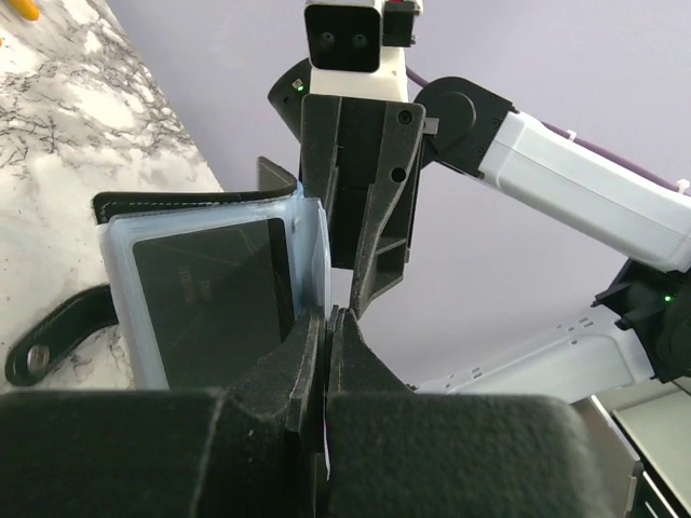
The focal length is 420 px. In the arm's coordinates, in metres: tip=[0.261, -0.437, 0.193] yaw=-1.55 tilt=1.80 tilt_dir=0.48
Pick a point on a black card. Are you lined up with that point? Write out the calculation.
Black card: at (217, 283)
Going straight down, the gripper lands at: (228, 366)
Gap right in the picture ≈ -0.028 m
Gap up in the picture ≈ 0.008 m
Picture right, in the arm's axes = (cos(yaw), sin(yaw)) = (cos(-1.55), sin(-1.55)) = (0.021, -1.000)
Picture up, in the arm's axes = (-sin(yaw), cos(yaw)) = (1.000, 0.021)
Move = gap right × picture right + gap up × picture up = -0.028 × (0.021, -1.000) + 0.008 × (1.000, 0.021) = (0.007, 0.028) m
New position = tip + move = (0.261, -0.437) + (0.007, 0.028) = (0.268, -0.409) m
Distance to move = √(0.007² + 0.028²) = 0.029 m
Lined up (within 0.02 m)? 0.029 ≥ 0.02, so no
